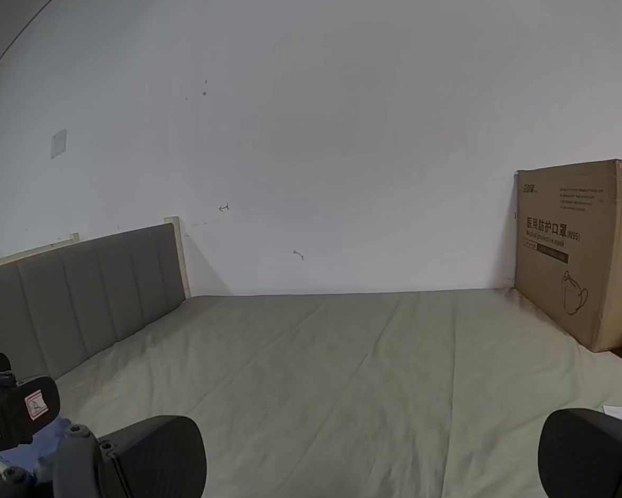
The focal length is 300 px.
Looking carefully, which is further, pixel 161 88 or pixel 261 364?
pixel 161 88

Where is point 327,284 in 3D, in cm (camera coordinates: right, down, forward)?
(6.7, 15.2, 127.3)

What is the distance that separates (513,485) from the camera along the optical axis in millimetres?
260

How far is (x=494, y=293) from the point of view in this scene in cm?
100.8

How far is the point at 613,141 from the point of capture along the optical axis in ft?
2.610

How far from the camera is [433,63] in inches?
39.28

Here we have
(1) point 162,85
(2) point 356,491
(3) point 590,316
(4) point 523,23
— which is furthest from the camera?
(1) point 162,85

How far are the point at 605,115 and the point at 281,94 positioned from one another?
56.80 inches

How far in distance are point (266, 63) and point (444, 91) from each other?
2.503ft

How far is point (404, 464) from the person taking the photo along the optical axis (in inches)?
14.17

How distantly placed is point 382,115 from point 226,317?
3.198 ft

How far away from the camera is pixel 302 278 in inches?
51.03

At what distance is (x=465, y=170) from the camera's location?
1.053 m

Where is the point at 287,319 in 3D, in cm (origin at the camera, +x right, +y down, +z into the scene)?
(-8.3, 23.8, 101.4)

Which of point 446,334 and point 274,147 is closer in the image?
point 446,334

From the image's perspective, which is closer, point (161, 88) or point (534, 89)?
point (534, 89)

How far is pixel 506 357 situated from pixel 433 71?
3.531 feet

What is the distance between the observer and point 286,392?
595 millimetres

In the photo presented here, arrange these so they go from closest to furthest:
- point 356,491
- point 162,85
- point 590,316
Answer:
point 356,491 < point 590,316 < point 162,85

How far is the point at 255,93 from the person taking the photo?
121.4 cm

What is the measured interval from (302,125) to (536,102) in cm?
98.3

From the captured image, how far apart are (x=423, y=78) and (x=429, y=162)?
35.6 centimetres

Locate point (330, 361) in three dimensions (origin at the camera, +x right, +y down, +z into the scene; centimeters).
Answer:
(4.1, 27.6, 70.9)
